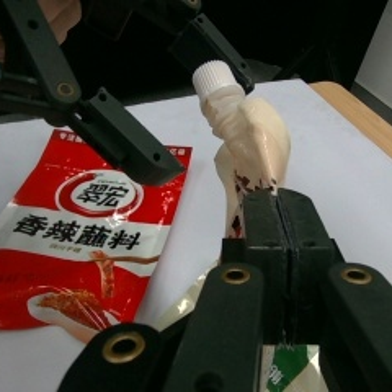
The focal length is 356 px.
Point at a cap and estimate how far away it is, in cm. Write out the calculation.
Position in the image: (211, 79)
Edge pixels: (193, 83), (234, 76)
Size in pixels = √((234 - 193)² + (83 - 76)²) = 42 px
Actual size ≈ 1.6 cm
Distance from the camera = focal length · actual size / size in pixels = 356 · 1.6 / 42 = 13.6 cm
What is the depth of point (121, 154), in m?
0.13
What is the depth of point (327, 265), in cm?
7.7
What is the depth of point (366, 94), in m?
1.71
